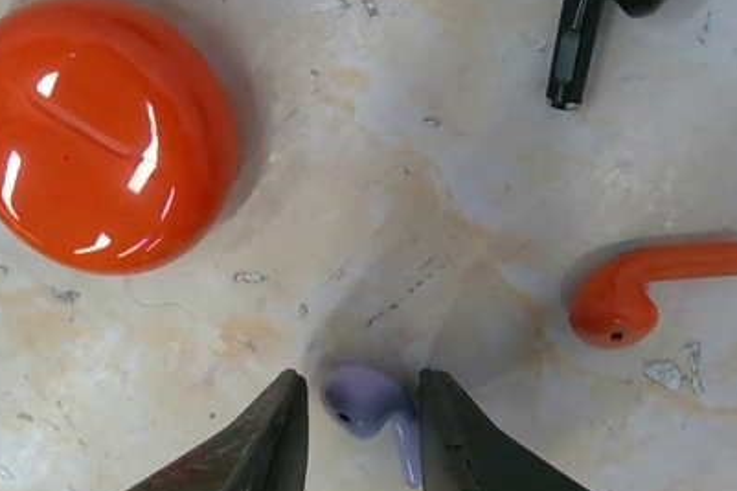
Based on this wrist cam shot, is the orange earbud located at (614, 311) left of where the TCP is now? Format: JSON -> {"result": false}
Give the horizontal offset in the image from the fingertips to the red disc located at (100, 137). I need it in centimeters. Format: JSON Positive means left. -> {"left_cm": 4.3}
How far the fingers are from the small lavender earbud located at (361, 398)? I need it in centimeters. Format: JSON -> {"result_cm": 0.3}
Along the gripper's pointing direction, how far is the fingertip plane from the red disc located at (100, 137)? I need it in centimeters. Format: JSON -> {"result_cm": 1.5}
